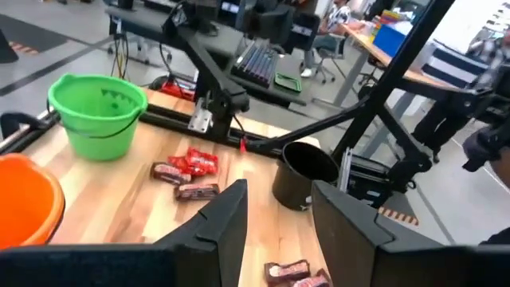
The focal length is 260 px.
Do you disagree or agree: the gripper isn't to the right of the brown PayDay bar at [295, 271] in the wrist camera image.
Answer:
Agree.
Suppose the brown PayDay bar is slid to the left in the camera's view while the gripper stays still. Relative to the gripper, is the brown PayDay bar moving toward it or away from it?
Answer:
Toward it.
